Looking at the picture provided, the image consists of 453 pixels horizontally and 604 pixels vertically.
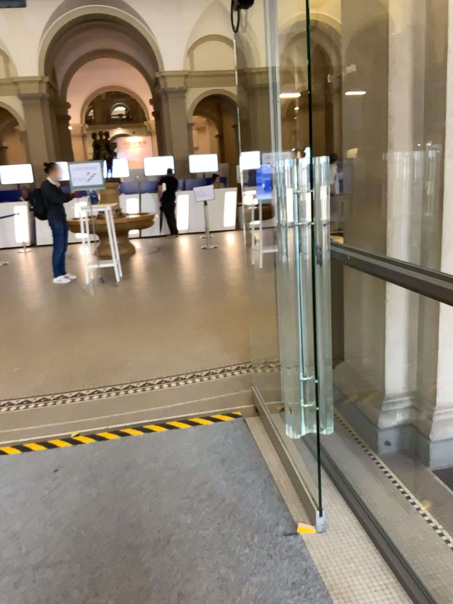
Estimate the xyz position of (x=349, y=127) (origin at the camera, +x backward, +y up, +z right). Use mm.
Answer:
(-2809, 958, 675)

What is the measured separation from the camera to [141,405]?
11.4 feet

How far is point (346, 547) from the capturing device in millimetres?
2033

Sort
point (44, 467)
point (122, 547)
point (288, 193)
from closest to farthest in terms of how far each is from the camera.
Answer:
point (288, 193), point (122, 547), point (44, 467)

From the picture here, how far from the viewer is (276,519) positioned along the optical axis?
87.5 inches

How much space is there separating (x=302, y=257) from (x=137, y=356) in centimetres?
272

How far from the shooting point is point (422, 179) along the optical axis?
2.45 m

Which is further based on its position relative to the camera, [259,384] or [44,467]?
[259,384]

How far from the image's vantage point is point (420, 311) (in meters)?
2.64

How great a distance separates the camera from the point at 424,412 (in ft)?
8.71

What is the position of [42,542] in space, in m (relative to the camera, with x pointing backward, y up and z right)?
(-2.19, -1.05, -0.80)

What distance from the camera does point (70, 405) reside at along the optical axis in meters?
3.52

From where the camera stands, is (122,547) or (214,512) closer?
(122,547)

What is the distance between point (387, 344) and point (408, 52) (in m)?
1.42

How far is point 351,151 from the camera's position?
2.81 meters

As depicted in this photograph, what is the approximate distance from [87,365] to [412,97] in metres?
3.16

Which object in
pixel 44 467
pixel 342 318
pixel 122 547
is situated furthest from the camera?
pixel 342 318

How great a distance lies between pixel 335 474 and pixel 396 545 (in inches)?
19.7

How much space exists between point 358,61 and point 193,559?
2.50 metres

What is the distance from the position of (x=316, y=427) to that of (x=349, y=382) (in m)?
0.95

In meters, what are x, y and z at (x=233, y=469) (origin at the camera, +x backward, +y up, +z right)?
(-2.63, -0.88, 0.03)

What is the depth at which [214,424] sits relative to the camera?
123 inches
